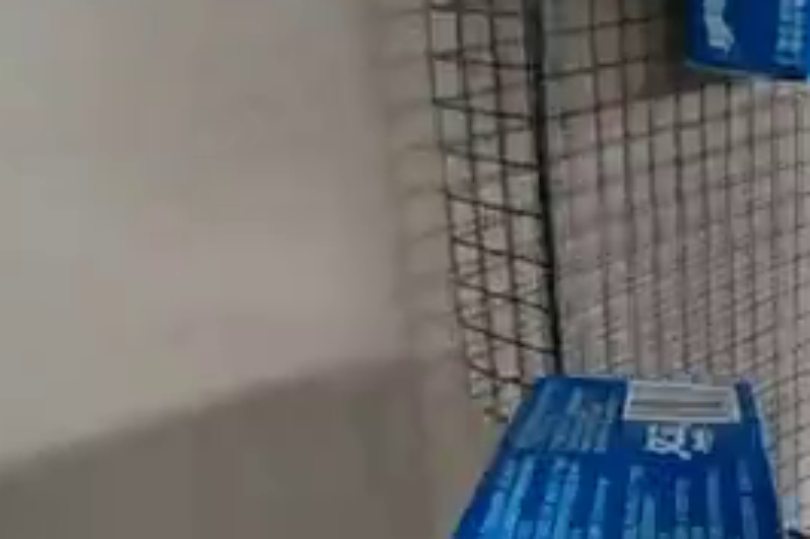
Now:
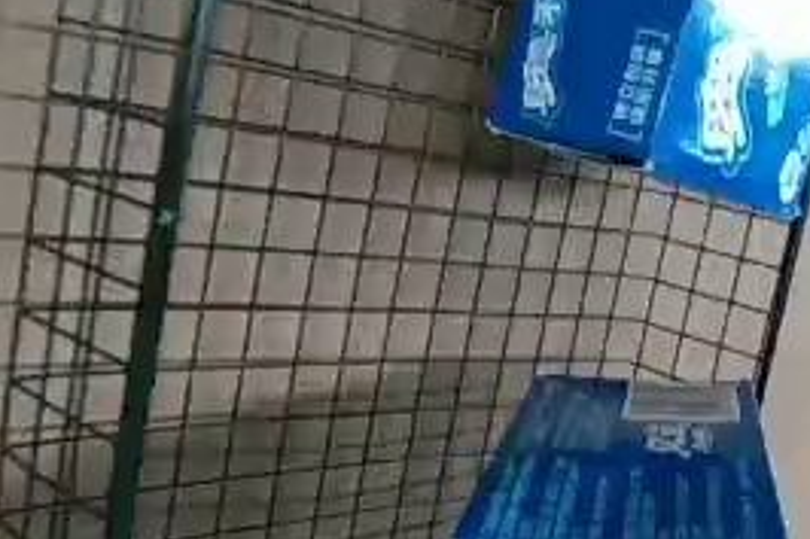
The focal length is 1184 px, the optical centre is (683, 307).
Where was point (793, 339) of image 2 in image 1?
out of view
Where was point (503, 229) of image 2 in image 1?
[711, 126]
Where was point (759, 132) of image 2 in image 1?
out of view
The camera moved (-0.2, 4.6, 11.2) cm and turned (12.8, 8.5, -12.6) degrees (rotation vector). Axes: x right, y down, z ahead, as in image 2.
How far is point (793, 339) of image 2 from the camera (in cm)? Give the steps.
In image 1: out of view, so can't triangulate
Depth: about 44.5 cm
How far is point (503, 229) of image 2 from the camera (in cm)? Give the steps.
In image 1: (711, 126)
Lens distortion: small
Corrected for the turn = (711, 126) rotated by (-12.8, -8.5, 12.6) degrees = (546, 381)
Parallax in y = 381 - 229 = 152 px
Pixels from centre = 381 - 307 = 74 px
Depth = (focal length * move down - pixels from centre * move ahead) / parallax = (1184 * 4.6 - 74 * 11.2) / 152 = (5446.4 - 828.8) / 152 = 4617.6 / 152 = 30.4 cm
